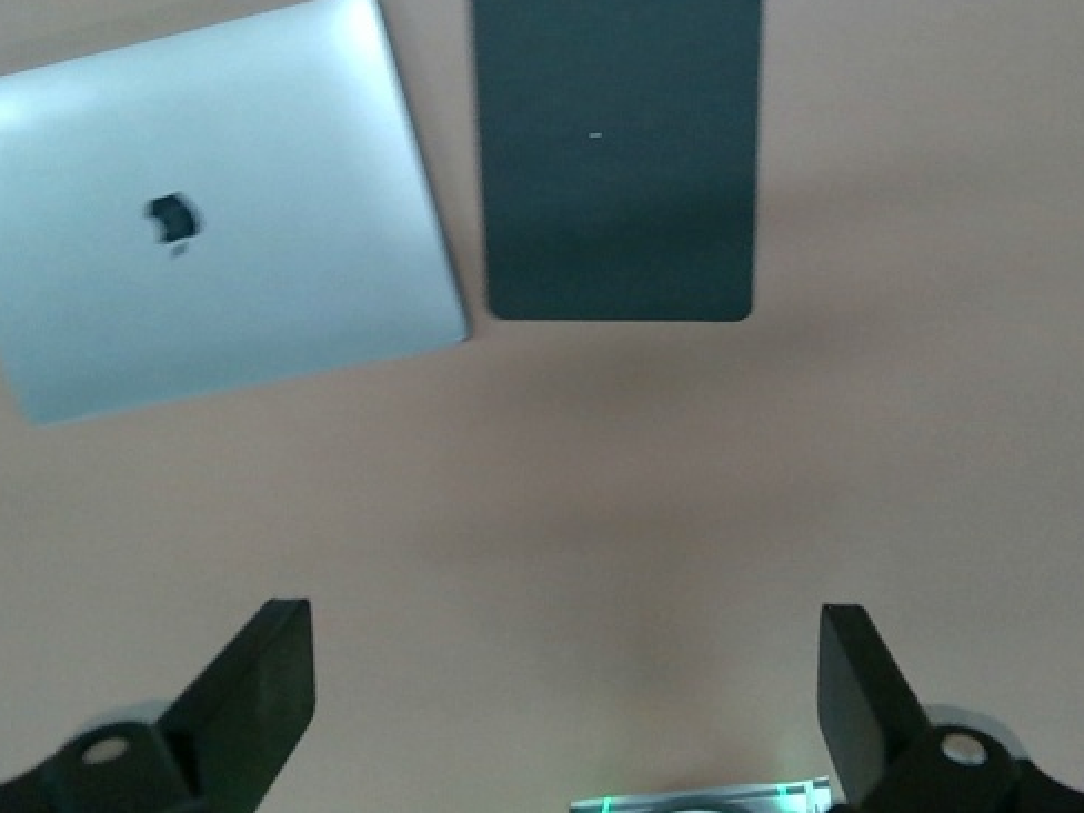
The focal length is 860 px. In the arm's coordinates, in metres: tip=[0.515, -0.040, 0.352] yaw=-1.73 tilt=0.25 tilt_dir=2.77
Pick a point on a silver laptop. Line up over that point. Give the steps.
Silver laptop: at (194, 212)
Spot straight below the gripper: (635, 203)
Offset right in the image ≈ -0.261 m
Offset up in the image ≈ 0.002 m
Image right, in the arm's axes = (cos(yaw), sin(yaw)) = (cos(-1.73), sin(-1.73)) = (-0.159, -0.987)
Image up, in the arm's axes = (-sin(yaw), cos(yaw)) = (0.987, -0.159)
Move = offset right · image right + offset up · image up = -0.261 · (-0.159, -0.987) + 0.002 · (0.987, -0.159) = (0.043, 0.257) m
Goal = tip + move = (0.515, -0.040) + (0.043, 0.257) = (0.558, 0.217) m
Distance to move = √(0.043² + 0.257²) = 0.261 m
Already lined up (within 0.02 m)? 0.261 ≥ 0.02, so no
